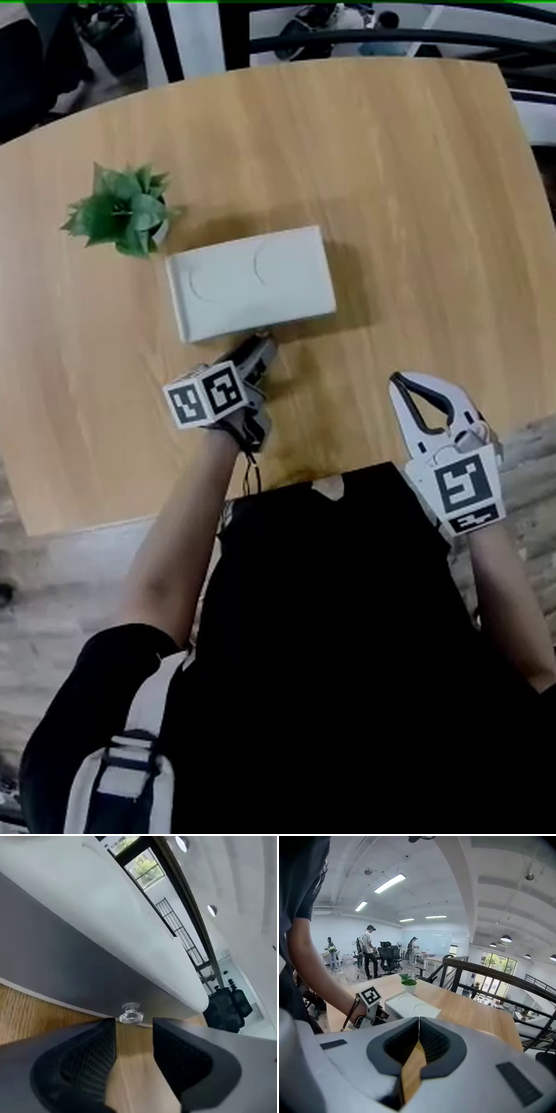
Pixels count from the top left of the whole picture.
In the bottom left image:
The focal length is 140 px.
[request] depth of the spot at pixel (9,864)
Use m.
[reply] Somewhere near 0.026 metres.
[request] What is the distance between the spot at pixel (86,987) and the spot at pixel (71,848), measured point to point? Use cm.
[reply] roughly 8.7 centimetres
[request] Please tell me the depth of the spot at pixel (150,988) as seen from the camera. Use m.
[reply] That's 0.105 metres.
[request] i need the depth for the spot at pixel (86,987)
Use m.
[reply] 0.091 metres, roughly.
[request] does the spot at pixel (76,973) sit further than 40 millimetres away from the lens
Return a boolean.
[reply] true
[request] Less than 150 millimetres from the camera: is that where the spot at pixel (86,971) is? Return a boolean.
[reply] true
